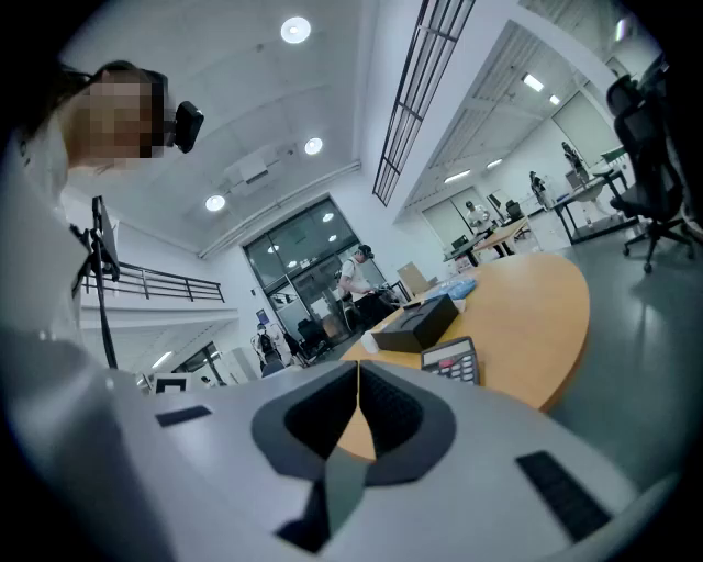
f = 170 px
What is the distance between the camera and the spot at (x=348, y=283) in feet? That's 6.8 ft.
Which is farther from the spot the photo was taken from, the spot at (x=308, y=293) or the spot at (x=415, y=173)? The spot at (x=308, y=293) is further.
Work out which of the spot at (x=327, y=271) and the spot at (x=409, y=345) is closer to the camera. The spot at (x=409, y=345) is closer to the camera.
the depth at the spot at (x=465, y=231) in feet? The spot at (x=465, y=231) sits about 17.4 ft away.
